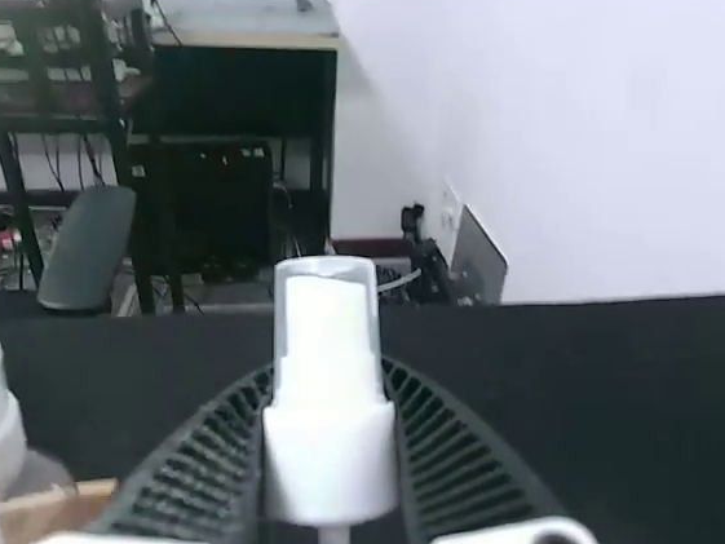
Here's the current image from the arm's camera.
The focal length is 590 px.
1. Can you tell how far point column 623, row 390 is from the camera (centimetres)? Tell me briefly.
About 35.0 centimeters from the camera.
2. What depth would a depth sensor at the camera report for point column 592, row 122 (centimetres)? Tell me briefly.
Depth: 84.7 centimeters.
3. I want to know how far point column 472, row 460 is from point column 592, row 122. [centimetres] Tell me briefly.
Estimated: 85.1 centimeters.
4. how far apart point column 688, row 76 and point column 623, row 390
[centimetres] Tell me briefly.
About 45.8 centimeters apart.
